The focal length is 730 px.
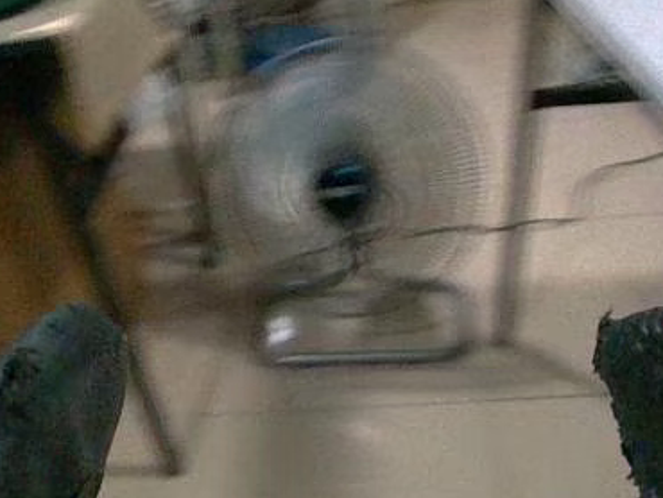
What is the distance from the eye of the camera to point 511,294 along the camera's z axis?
1.190m

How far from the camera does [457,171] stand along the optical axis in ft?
3.686

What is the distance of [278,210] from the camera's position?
47.33 inches

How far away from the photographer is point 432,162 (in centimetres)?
113.0

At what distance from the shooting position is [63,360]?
0.080m

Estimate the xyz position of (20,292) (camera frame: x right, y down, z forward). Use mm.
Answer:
(-422, 60, 966)

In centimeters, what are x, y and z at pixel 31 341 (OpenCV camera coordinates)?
(-3.3, 1.0, 7.9)

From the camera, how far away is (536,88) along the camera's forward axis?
3.145ft

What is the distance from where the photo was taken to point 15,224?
3.106ft

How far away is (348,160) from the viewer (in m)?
1.138

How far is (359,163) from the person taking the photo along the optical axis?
113.2 centimetres
